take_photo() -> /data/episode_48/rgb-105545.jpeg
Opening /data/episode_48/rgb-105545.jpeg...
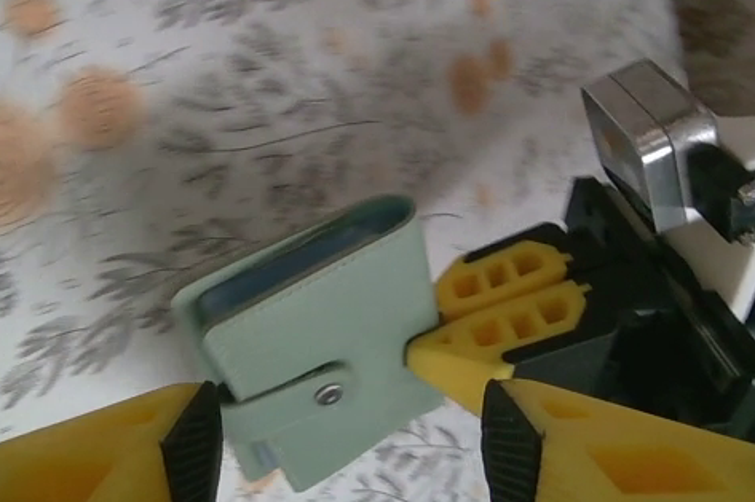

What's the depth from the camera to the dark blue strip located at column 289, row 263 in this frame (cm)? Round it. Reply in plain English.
Its depth is about 18 centimeters.
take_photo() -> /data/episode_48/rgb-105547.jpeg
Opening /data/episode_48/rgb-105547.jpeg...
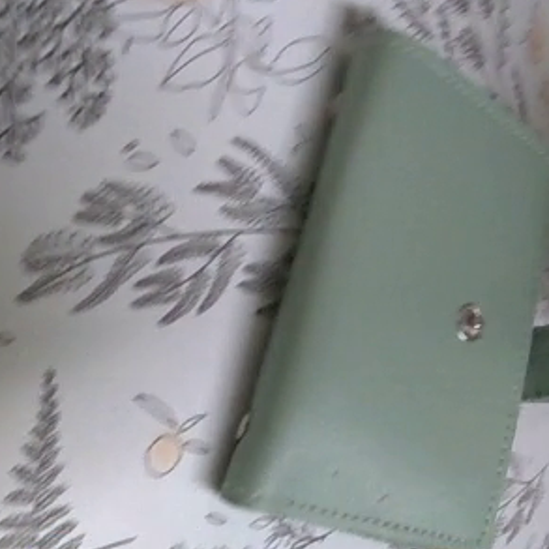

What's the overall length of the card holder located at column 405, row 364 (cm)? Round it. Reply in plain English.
I'd put the card holder located at column 405, row 364 at 11 centimeters.
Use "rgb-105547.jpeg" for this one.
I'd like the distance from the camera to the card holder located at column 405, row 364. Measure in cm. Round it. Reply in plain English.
Around 16 centimeters.
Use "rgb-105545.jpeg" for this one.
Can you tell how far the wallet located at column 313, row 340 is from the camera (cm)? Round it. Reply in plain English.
Estimated at 19 centimeters.
